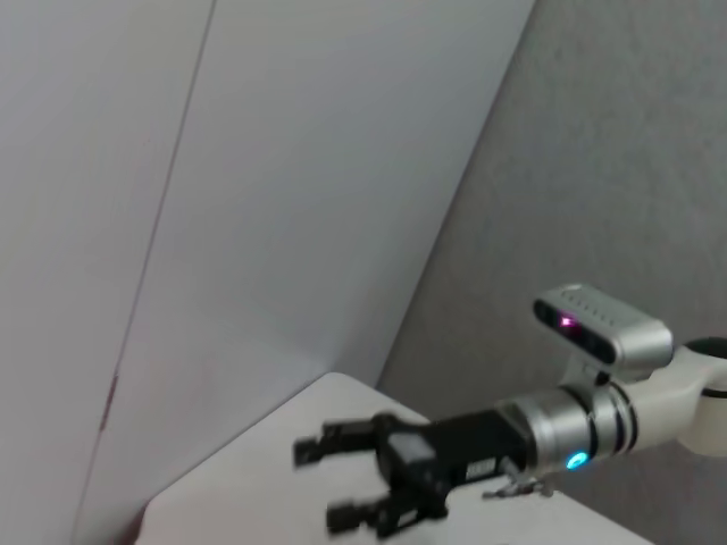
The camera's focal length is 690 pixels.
pixel (501, 93) or pixel (132, 366) in front - pixel (132, 366)
pixel (141, 392) compared to pixel (452, 35), nearer - pixel (141, 392)
estimated depth of pixel (501, 261) - 114 cm
depth of pixel (608, 72) - 102 cm
depth reading for pixel (543, 70) - 105 cm
Distance (pixel (452, 35), pixel (141, 392)) - 52 cm
dist pixel (608, 72) to pixel (132, 366) - 84 cm
